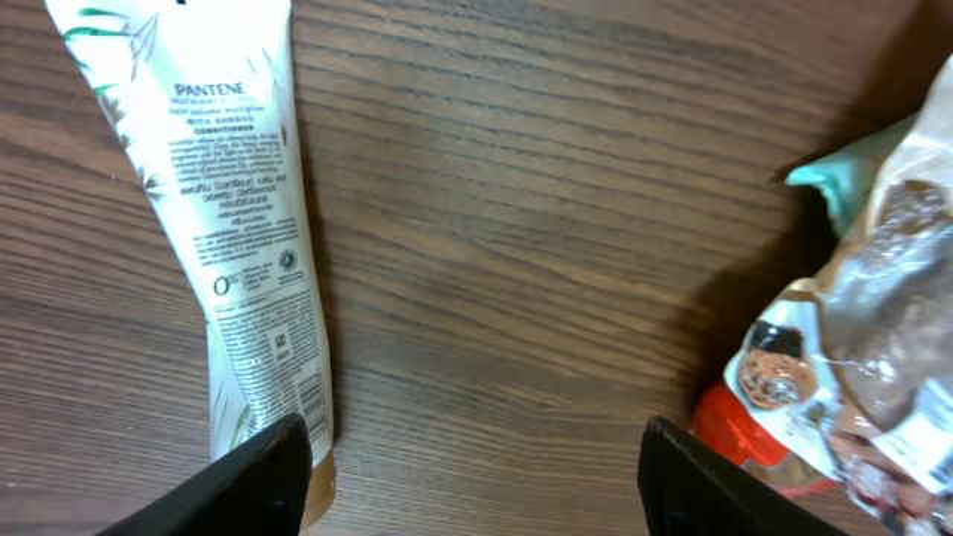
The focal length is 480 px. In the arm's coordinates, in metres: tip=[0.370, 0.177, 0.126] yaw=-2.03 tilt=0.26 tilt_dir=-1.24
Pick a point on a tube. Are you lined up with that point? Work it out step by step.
Tube: at (183, 60)
Where the gripper would land: (421, 272)
Error right in the picture: about -0.080 m
Error up in the picture: about 0.083 m
Picture right, in the arm's axes = (cos(yaw), sin(yaw)) = (cos(-2.03), sin(-2.03)) = (-0.443, -0.896)
Picture up, in the arm's axes = (-sin(yaw), cos(yaw)) = (0.896, -0.443)
Move = error right * picture right + error up * picture up = -0.080 * (-0.443, -0.896) + 0.083 * (0.896, -0.443) = (0.110, 0.035) m
Goal = tip + move = (0.370, 0.177) + (0.110, 0.035) = (0.480, 0.212) m
Distance to move = sqrt(0.110^2 + 0.035^2) = 0.115 m
Lined up (within 0.02 m)? 0.115 >= 0.02, so no
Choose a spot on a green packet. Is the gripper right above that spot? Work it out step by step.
Green packet: at (842, 173)
Where the gripper would land: (421, 272)
Error right in the picture: about 0.188 m
Error up in the picture: about 0.046 m
Picture right, in the arm's axes = (cos(yaw), sin(yaw)) = (cos(-2.03), sin(-2.03)) = (-0.443, -0.896)
Picture up, in the arm's axes = (-sin(yaw), cos(yaw)) = (0.896, -0.443)
Move = error right * picture right + error up * picture up = 0.188 * (-0.443, -0.896) + 0.046 * (0.896, -0.443) = (-0.042, -0.189) m
Goal = tip + move = (0.370, 0.177) + (-0.042, -0.189) = (0.328, -0.012) m
Distance to move = sqrt((-0.042)^2 + (-0.189)^2) = 0.194 m
Lined up (within 0.02 m)? 0.194 >= 0.02, so no
